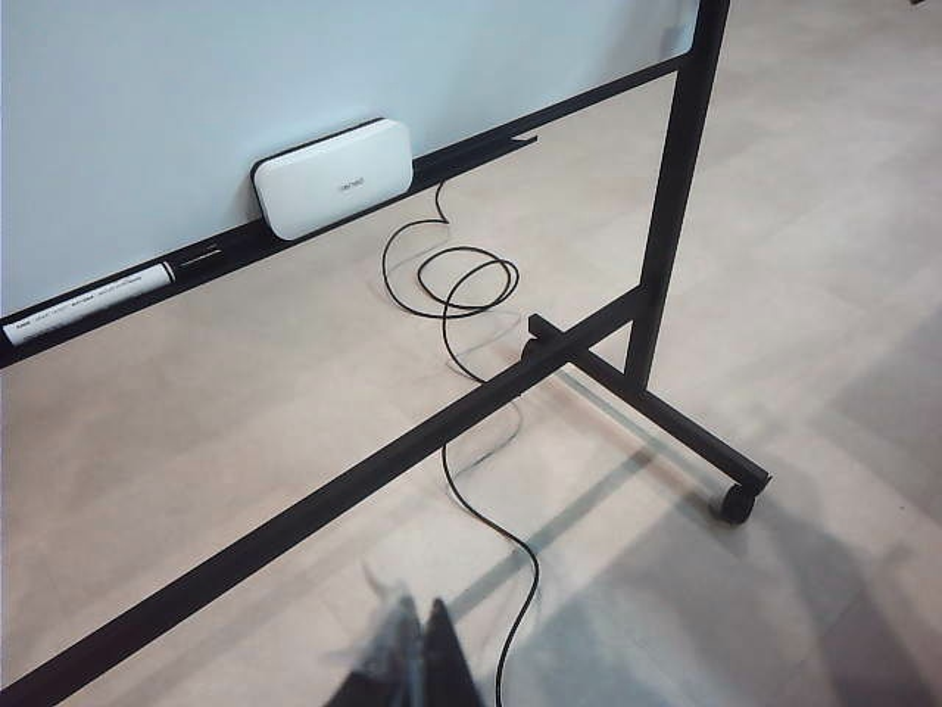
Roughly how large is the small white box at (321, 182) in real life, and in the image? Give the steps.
True size ≈ 13.0 cm
Edge pixels: (260, 206), (409, 150)
Size in pixels = sqrt((409 - 260)^2 + (206 - 150)^2) = 159 px
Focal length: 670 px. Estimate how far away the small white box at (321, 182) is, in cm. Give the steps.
Depth = focal length * true size / size in pixels = 670 * 13.0 / 159 = 54.8 cm
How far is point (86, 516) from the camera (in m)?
1.145
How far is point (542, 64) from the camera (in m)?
0.626
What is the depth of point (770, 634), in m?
0.960
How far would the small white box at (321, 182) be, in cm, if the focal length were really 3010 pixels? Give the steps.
Depth = focal length * true size / size in pixels = 3010 * 13.0 / 159 = 246.1 cm
